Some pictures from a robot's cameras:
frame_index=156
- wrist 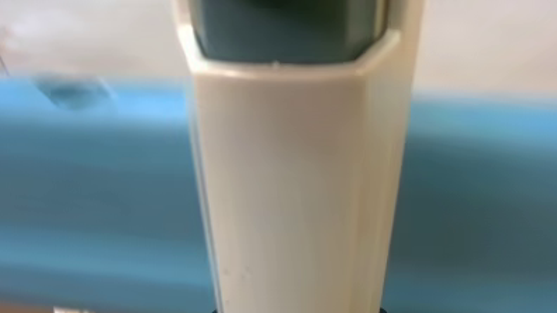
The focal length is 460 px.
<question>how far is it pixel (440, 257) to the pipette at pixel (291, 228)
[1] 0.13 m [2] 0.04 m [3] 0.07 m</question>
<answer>[3] 0.07 m</answer>
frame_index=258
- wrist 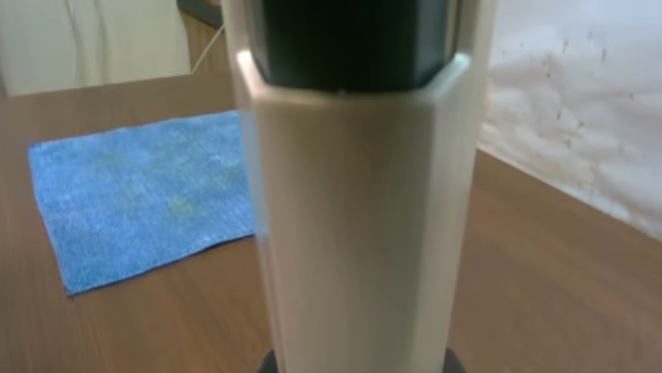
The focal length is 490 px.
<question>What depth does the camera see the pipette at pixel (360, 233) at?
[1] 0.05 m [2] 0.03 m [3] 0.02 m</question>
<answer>[1] 0.05 m</answer>
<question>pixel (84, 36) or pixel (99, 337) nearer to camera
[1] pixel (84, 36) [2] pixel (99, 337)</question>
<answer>[2] pixel (99, 337)</answer>
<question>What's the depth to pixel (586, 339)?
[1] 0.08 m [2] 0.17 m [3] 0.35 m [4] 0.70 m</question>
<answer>[3] 0.35 m</answer>
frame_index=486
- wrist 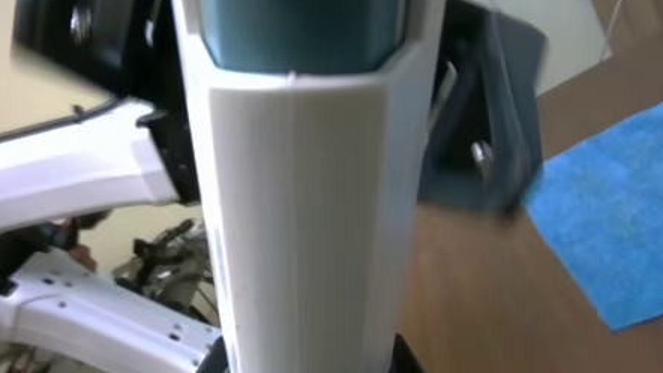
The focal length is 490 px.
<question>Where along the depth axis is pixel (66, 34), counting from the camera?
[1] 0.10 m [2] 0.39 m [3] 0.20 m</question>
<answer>[1] 0.10 m</answer>
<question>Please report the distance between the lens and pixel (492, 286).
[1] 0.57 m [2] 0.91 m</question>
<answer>[1] 0.57 m</answer>
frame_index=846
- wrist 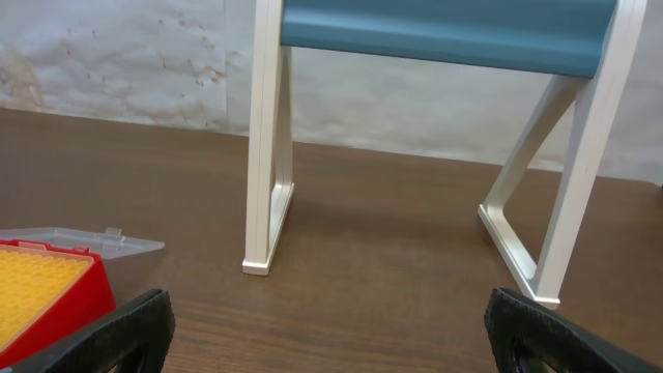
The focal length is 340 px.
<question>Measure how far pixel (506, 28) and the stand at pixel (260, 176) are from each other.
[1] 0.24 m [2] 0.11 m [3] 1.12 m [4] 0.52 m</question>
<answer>[1] 0.24 m</answer>
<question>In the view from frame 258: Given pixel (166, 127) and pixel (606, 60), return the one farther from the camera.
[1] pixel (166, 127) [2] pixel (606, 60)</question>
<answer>[1] pixel (166, 127)</answer>
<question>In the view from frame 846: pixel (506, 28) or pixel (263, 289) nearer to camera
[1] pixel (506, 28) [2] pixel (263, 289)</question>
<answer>[1] pixel (506, 28)</answer>
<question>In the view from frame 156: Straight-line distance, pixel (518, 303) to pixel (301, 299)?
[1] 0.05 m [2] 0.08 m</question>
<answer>[2] 0.08 m</answer>
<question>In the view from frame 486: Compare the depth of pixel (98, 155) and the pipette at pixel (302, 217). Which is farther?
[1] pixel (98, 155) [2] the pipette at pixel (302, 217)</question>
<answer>[1] pixel (98, 155)</answer>
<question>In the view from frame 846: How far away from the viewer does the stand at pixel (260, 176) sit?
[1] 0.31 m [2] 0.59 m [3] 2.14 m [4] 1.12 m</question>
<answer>[1] 0.31 m</answer>
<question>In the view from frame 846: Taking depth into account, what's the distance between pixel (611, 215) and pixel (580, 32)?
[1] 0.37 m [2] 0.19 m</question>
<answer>[1] 0.37 m</answer>
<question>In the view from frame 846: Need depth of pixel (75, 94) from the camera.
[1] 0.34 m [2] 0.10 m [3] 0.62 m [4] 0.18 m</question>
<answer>[3] 0.62 m</answer>
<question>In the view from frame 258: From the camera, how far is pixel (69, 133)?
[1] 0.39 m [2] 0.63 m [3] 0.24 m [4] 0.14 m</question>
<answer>[2] 0.63 m</answer>
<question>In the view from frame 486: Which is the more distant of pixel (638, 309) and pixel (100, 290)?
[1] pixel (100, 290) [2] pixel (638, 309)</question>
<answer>[2] pixel (638, 309)</answer>
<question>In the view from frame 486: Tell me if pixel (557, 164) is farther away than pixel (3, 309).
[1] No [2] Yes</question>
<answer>[2] Yes</answer>
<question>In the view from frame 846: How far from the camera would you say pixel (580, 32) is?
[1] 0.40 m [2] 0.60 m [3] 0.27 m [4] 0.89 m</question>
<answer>[3] 0.27 m</answer>
